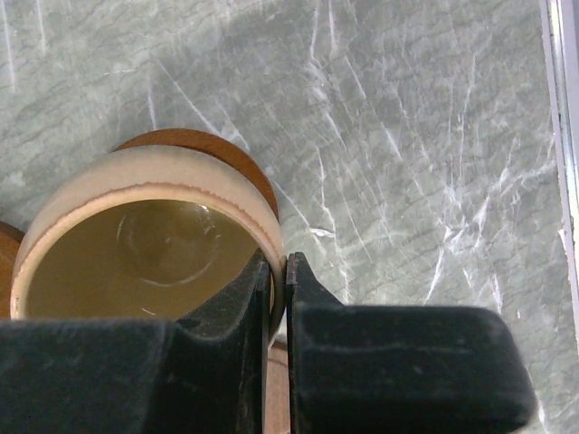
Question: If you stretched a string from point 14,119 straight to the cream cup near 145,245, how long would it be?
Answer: Approximately 9.7 cm

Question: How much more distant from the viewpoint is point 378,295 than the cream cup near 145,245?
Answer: Approximately 5.0 cm

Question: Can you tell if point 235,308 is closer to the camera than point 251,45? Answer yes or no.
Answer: Yes

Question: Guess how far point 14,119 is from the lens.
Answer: Approximately 18.9 cm

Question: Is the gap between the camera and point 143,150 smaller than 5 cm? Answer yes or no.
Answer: No

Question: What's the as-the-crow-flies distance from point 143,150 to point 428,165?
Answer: Approximately 17.1 cm

